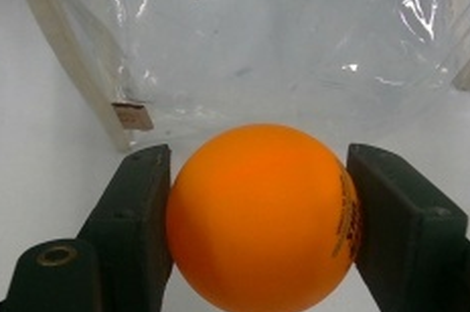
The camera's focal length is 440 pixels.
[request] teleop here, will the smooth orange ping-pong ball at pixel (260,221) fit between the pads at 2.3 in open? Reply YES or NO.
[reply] YES
